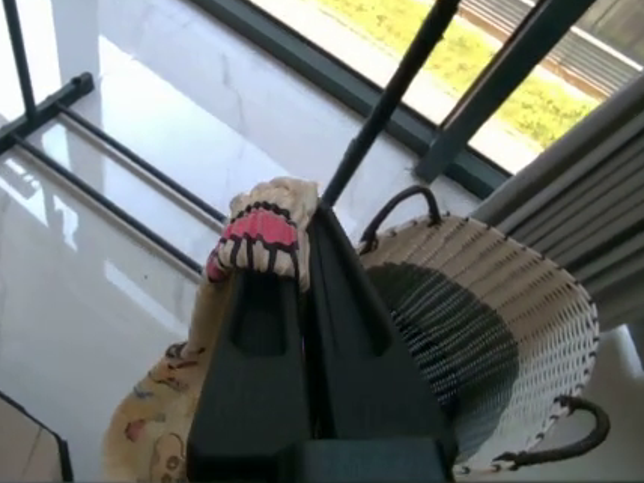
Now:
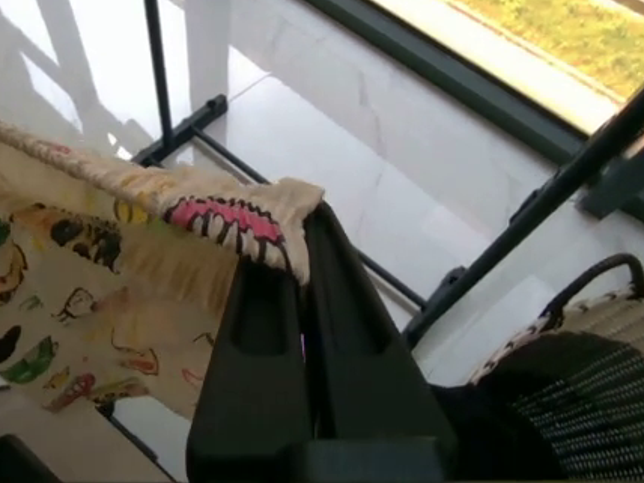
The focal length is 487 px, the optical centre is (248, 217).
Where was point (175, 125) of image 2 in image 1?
[38, 102]
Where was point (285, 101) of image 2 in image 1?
[152, 81]
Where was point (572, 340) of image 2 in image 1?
[397, 271]
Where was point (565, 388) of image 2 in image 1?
[396, 316]
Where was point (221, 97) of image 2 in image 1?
[87, 74]
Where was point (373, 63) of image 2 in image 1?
[235, 48]
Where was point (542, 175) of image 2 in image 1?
[379, 145]
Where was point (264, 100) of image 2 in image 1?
[131, 79]
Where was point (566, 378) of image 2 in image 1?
[396, 307]
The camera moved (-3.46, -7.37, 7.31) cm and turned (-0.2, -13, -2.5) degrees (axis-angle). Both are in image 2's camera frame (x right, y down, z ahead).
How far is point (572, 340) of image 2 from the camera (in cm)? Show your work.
Same point in image 1: (397, 271)
Lens distortion: small
With the camera's turn undone = (397, 271) rotated by (0.2, 13, 2.5) degrees = (526, 284)
Disparity in y = 284 - 340 = -56 px
Pixels from centre = 284 - 217 = 67 px
Depth = (focal length * move down - pixels from centre * move ahead) / disparity = (487 * (-7.37) - 67 * 7.31) / (-56) = (-3589.19 - 489.77) / (-56) = -4078.96 / (-56) = 72.8 cm
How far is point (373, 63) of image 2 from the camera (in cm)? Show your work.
Same point in image 1: (235, 48)
Lens distortion: small
With the camera's turn undone = (235, 48) rotated by (0.2, 13, 2.5) degrees = (355, 44)
Disparity in y = 44 - 63 = -19 px
Pixels from centre = 44 - 217 = -173 px
Depth = (focal length * move down - pixels from centre * move ahead) / disparity = (487 * (-7.37) - (-173) * 7.31) / (-19) = (-3589.19 - (-1264.63)) / (-19) = -2324.56 / (-19) = 122.3 cm
